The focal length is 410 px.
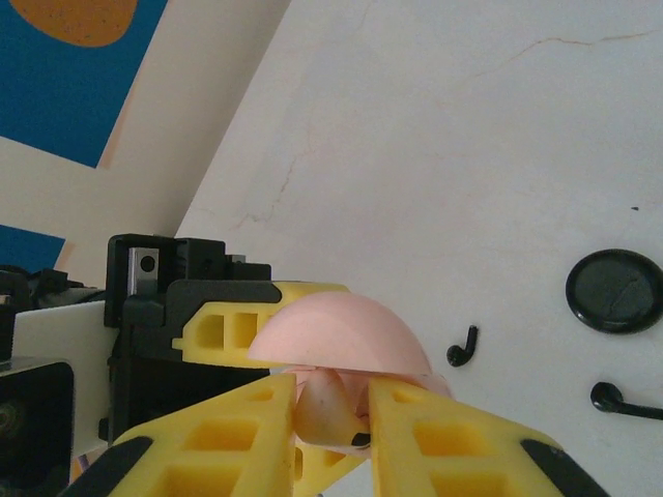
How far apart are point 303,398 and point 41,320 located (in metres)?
0.097

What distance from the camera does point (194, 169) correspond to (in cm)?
69.4

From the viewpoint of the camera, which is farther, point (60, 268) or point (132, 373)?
point (60, 268)

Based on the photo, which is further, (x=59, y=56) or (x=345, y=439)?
(x=59, y=56)

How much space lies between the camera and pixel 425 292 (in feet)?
1.074

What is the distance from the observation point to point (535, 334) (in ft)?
0.870

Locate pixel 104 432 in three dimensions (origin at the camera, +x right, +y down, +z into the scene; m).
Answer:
(-0.081, 0.066, 0.144)

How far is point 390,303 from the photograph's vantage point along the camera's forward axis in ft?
1.139

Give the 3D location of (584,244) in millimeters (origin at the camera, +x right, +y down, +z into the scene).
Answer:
(163, -2, 258)

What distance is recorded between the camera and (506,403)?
26.7 cm

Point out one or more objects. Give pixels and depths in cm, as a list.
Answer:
- black round disc (613, 291): 22.8 cm

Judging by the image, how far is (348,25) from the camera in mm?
478

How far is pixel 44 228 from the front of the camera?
601 millimetres

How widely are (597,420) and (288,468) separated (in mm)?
237

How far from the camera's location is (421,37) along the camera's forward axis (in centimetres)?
39.6

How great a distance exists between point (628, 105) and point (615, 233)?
0.086 metres

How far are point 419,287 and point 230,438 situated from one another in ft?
0.905

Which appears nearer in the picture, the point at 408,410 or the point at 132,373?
the point at 408,410
